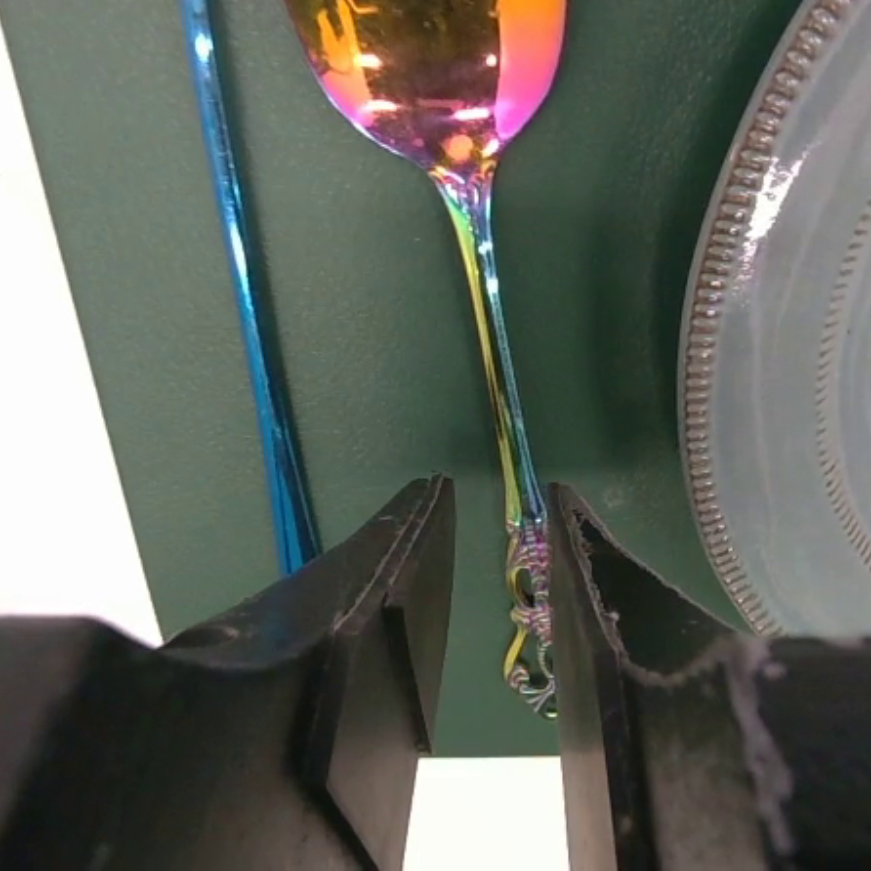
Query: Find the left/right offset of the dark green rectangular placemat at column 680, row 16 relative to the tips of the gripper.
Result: 0.030 m right
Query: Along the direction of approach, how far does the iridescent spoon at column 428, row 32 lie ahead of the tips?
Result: Roughly 0.030 m
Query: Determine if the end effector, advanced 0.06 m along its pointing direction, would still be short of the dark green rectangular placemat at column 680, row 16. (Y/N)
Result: N
